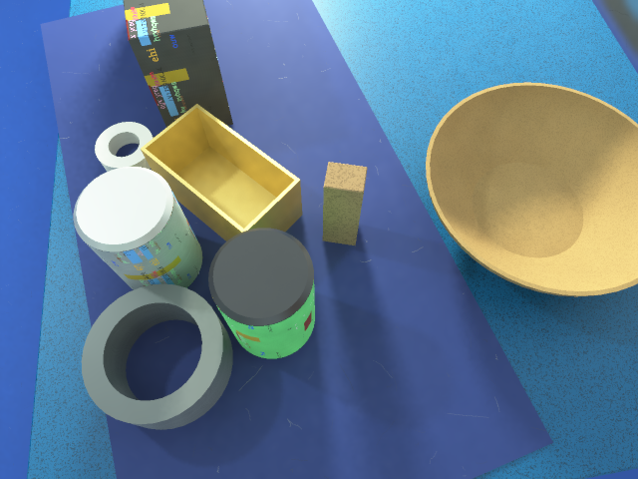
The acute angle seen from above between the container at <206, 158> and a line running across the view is 41 deg.
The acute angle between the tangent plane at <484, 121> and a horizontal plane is 46 deg.
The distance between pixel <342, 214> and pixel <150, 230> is 15.7cm.
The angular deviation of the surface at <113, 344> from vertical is 0 deg.
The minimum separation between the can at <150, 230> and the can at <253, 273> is 4.6cm.
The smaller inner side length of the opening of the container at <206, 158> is 6.4cm.
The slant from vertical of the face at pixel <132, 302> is 89 deg.
